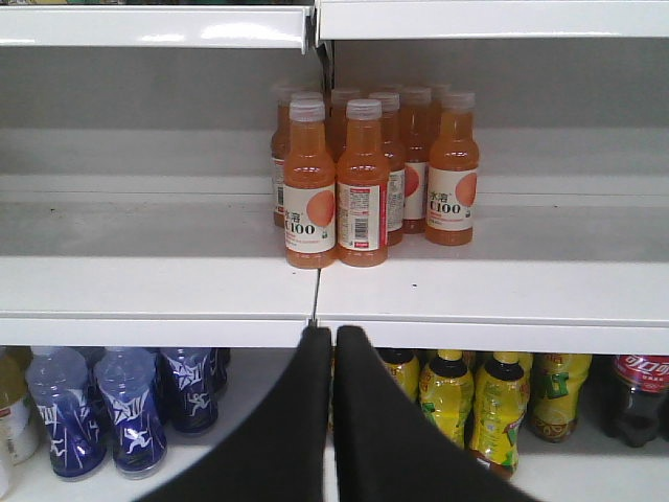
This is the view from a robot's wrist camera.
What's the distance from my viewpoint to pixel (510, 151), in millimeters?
Pixel (510, 151) sits about 810 mm away.
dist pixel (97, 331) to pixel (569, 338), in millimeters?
Somewhere around 487 mm.
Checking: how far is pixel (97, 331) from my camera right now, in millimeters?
Maybe 544 mm.
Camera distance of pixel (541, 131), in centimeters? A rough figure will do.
80 cm, roughly.
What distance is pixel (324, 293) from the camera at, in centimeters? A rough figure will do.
It's about 59 cm away.
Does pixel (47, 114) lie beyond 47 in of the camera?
no
